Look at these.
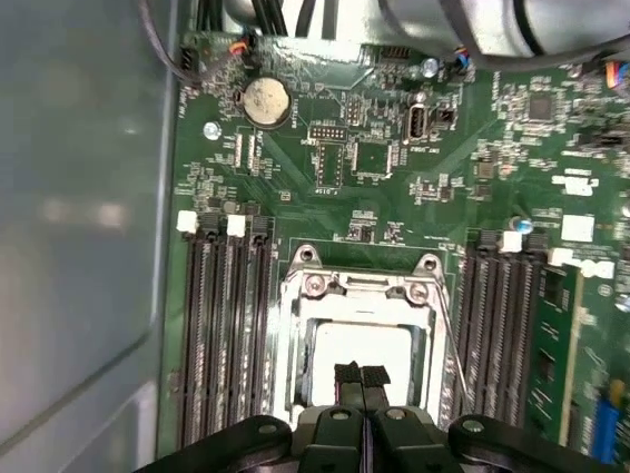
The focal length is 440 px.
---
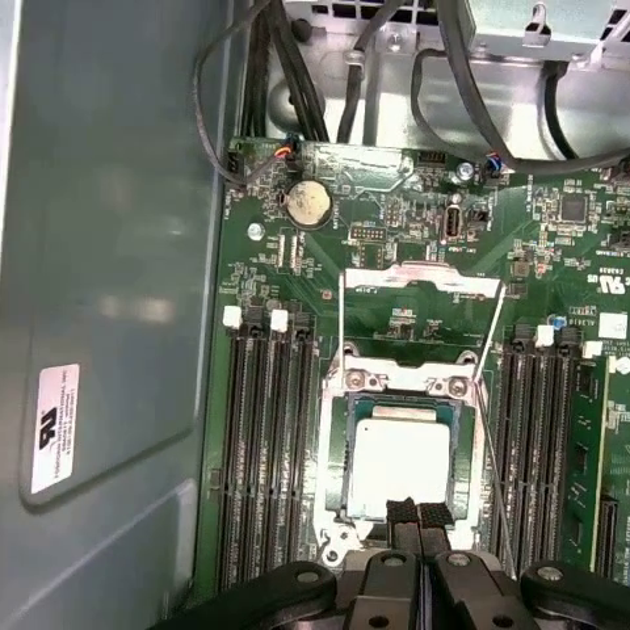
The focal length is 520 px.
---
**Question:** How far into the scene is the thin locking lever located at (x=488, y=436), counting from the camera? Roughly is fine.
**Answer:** 23 centimetres.

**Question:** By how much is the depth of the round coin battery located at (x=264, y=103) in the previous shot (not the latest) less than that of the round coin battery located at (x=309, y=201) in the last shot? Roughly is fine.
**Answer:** 4 centimetres.

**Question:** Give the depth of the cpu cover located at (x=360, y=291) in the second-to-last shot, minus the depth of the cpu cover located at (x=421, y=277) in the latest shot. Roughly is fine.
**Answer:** -4 centimetres.

